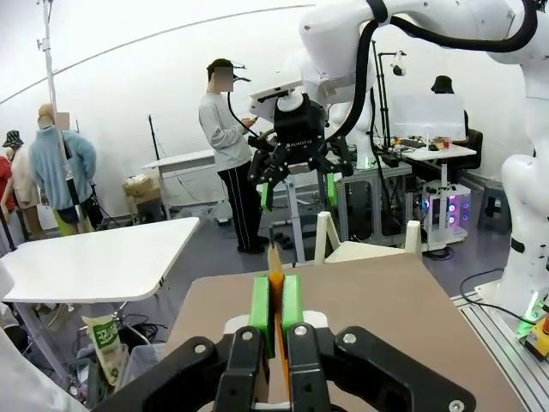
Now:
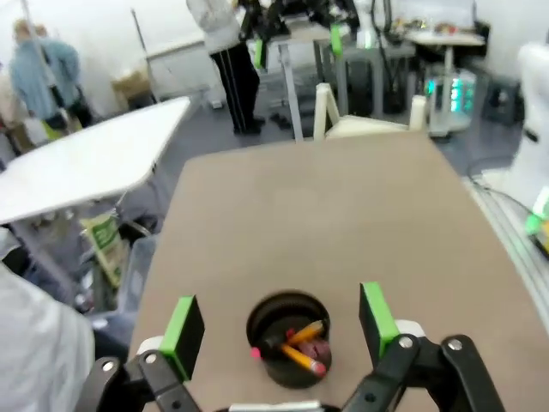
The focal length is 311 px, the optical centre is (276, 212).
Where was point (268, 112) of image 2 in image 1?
[271, 232]
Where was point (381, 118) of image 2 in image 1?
[379, 241]
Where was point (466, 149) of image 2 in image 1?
[463, 262]
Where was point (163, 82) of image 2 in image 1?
[173, 192]
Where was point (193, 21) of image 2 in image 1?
[204, 136]
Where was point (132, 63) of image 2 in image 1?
[145, 169]
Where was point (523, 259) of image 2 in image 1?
[514, 363]
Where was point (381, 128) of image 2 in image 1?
[378, 252]
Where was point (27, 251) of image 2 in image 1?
[26, 332]
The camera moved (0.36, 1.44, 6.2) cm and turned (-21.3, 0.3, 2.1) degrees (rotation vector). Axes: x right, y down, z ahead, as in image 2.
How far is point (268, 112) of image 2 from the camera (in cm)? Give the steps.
Match in image 1: (271, 232)
Lens distortion: small
Corrected for the turn = (271, 232) rotated by (21.3, -0.3, -2.1) degrees = (268, 113)
Parallax in y = 113 − 112 = 1 px, too small to triangulate
Depth by eye ≈ 289.2 cm
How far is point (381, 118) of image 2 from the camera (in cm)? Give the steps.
Match in image 1: (379, 241)
Lens distortion: too large to triangulate
Depth by eye ≈ 219.0 cm
